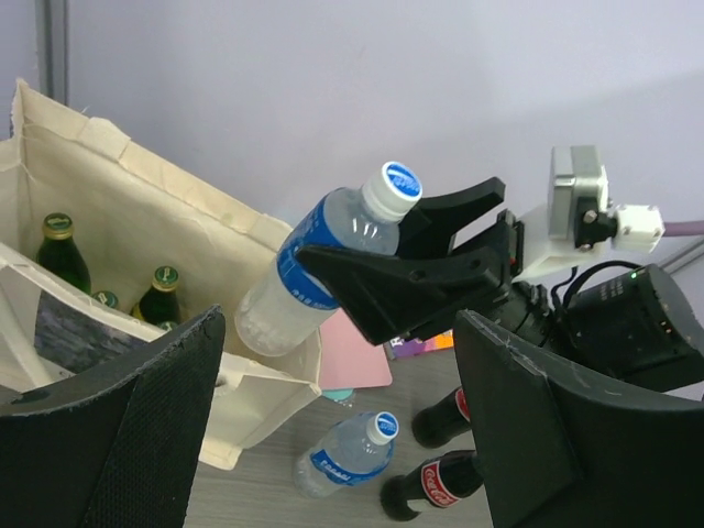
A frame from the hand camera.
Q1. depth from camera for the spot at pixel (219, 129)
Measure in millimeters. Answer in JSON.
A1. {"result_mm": 701}

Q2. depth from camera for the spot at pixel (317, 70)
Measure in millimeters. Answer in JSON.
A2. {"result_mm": 631}

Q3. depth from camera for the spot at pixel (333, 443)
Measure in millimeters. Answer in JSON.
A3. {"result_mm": 492}

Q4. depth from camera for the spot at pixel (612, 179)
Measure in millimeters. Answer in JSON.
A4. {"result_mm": 780}

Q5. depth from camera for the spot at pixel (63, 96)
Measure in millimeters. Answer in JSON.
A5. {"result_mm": 641}

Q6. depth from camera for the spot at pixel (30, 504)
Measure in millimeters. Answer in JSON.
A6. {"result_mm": 60}

